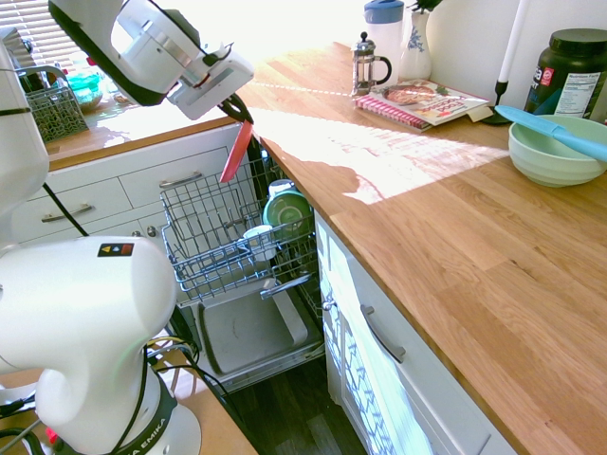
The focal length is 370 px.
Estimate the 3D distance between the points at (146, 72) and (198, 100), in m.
0.212
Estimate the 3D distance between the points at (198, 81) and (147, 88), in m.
0.156
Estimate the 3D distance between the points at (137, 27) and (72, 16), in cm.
22.6
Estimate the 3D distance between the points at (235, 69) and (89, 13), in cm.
35.3
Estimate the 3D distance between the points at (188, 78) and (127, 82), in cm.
18.2
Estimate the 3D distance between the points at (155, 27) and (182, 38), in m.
0.048
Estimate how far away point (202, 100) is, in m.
0.853
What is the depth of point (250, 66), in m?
0.815
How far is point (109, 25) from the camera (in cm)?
49.5
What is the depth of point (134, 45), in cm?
65.3
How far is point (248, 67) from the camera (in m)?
0.803
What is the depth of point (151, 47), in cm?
64.2
